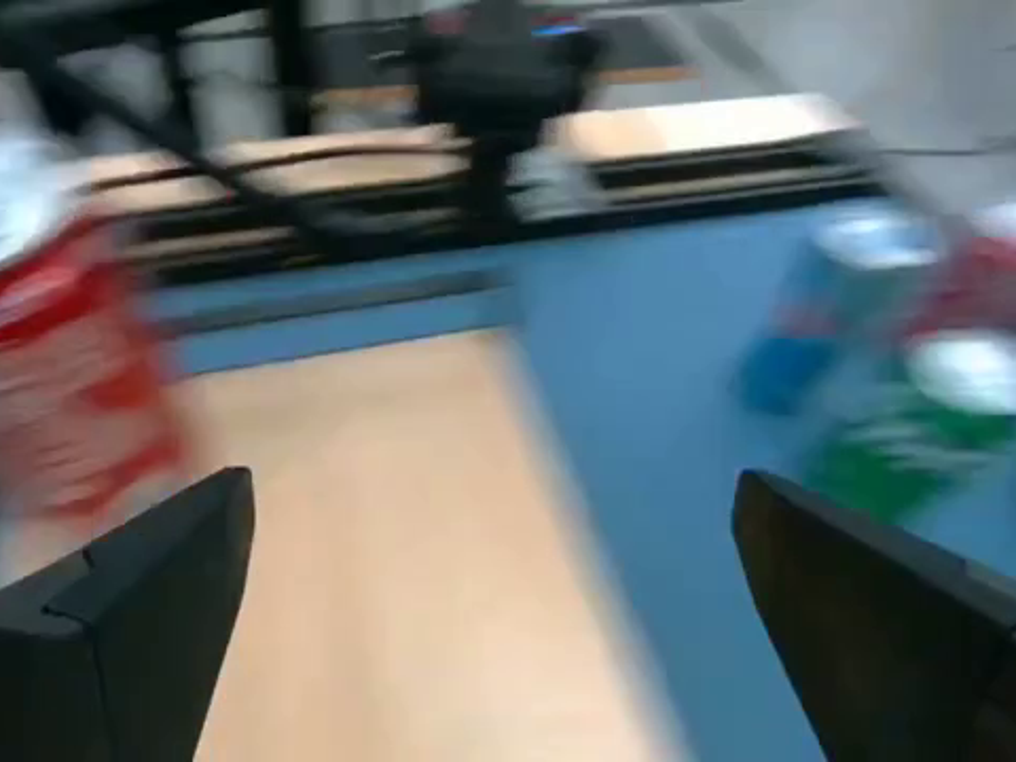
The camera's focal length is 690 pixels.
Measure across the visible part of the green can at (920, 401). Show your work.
Physical size: about 7.1 cm
Endpoints: (894, 360), (966, 474)
Size in pixels = sqrt((966 - 894)^2 + (474 - 360)^2) = 135 px
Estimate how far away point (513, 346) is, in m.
0.497
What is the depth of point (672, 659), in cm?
36.3
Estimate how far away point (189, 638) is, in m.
0.083
